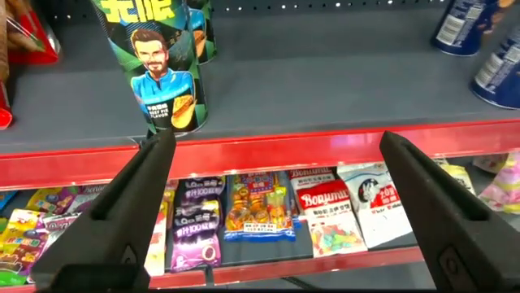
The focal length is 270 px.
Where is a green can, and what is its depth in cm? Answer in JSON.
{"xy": [147, 27], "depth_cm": 19.7}
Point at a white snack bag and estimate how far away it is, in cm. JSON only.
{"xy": [374, 196], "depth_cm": 64.7}
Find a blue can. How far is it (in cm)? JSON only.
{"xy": [496, 82], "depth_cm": 29.8}
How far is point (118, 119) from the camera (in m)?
0.296
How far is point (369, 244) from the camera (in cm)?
61.4
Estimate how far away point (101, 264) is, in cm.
6.7
